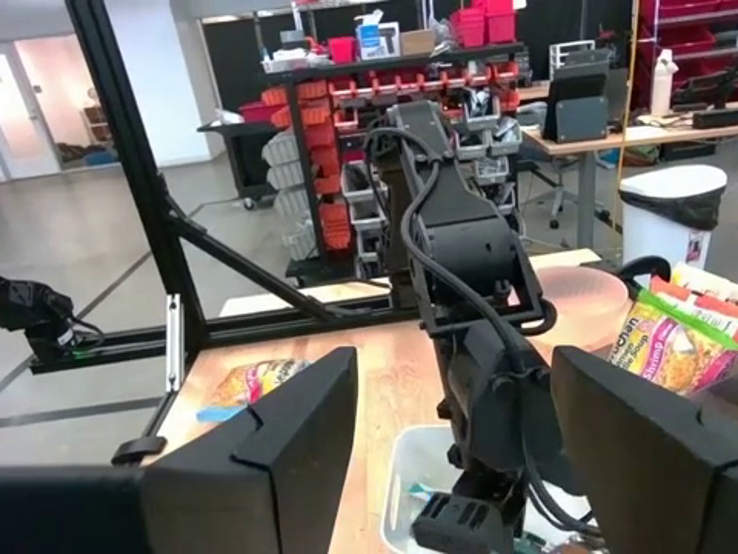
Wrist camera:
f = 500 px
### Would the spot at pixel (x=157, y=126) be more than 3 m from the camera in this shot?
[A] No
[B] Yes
B

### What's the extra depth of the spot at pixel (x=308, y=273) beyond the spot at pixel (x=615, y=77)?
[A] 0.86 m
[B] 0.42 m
A

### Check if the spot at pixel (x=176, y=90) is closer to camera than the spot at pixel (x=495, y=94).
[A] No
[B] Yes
A

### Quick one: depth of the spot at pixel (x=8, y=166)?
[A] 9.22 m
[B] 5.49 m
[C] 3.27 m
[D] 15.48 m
B

